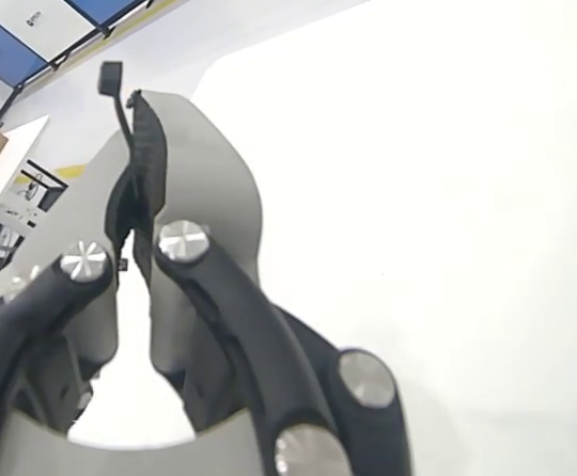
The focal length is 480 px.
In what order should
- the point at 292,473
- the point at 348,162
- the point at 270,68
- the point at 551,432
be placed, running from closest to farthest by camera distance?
the point at 292,473, the point at 551,432, the point at 348,162, the point at 270,68

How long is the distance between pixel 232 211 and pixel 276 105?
0.460 meters

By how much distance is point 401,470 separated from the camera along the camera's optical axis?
0.249 feet

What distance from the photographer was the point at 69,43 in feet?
12.487

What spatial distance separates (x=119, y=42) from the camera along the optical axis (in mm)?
3384

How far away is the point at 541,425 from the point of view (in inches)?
11.37

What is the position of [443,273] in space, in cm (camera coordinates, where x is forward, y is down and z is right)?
(34.3, 1.6, 9.0)

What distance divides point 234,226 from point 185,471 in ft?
0.156

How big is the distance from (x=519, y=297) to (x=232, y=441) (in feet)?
0.909

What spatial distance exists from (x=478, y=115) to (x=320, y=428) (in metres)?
0.352

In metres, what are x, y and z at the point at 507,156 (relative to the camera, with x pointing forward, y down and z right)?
(0.351, -0.059, 0.136)

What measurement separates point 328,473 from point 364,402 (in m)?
0.014

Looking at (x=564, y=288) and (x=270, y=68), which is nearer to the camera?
(x=564, y=288)

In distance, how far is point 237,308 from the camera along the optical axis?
0.267 ft

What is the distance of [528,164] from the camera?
341 millimetres

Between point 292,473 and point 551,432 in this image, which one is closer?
point 292,473

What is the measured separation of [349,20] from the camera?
51.8 cm

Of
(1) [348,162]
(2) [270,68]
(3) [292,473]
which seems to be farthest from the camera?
(2) [270,68]

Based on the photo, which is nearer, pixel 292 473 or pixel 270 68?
pixel 292 473

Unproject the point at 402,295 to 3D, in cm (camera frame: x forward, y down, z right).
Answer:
(35.4, 3.1, 6.7)

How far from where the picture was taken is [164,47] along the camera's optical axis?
106.79 inches

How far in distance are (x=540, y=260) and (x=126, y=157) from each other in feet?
0.886

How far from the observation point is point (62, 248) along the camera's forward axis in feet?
0.290
